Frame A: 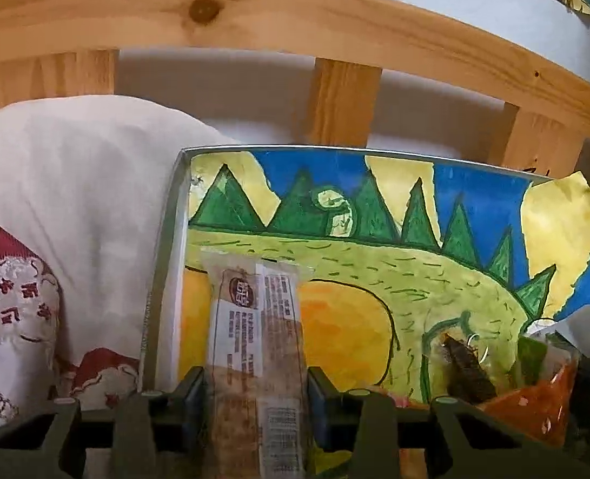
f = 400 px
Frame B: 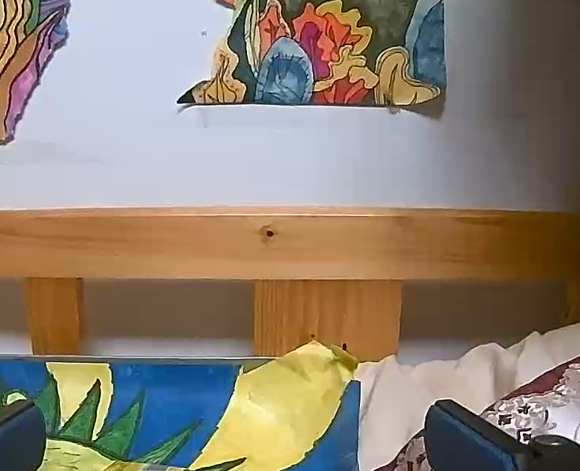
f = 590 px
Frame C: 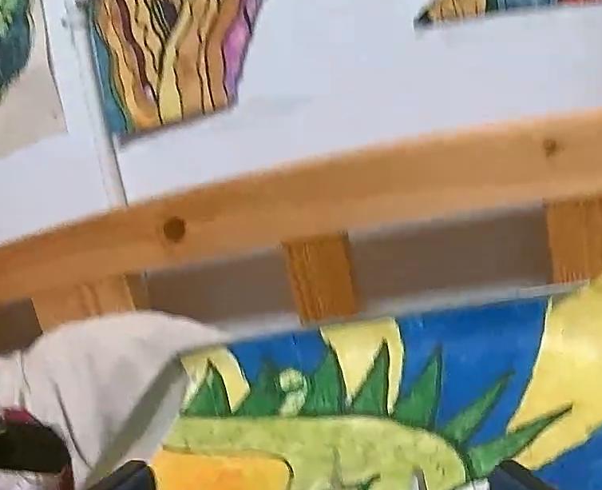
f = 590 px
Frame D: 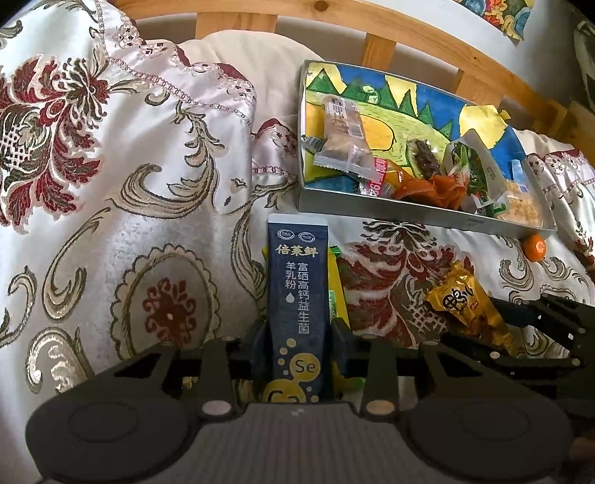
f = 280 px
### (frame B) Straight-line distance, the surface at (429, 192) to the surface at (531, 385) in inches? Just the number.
9.4

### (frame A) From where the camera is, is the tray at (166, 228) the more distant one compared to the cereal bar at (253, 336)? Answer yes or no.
Yes

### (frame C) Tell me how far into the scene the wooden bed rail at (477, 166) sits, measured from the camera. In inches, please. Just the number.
15.2

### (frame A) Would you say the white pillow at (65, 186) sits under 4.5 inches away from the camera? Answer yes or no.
No

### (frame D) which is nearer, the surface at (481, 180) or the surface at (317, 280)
surface at (317, 280)

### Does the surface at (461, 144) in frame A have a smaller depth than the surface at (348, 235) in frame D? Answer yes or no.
No

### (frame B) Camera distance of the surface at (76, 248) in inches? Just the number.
17.7

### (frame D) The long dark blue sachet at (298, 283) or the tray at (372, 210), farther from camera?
tray

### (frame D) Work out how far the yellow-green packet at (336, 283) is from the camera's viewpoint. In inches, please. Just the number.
7.4

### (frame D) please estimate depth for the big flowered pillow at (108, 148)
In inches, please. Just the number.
7.3

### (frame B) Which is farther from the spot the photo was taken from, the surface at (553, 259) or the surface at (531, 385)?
surface at (553, 259)

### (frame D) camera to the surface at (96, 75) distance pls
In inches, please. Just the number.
7.5

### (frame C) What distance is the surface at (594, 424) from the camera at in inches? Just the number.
10.8

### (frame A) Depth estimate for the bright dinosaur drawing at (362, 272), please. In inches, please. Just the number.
9.4

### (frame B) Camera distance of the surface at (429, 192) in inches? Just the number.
20.8

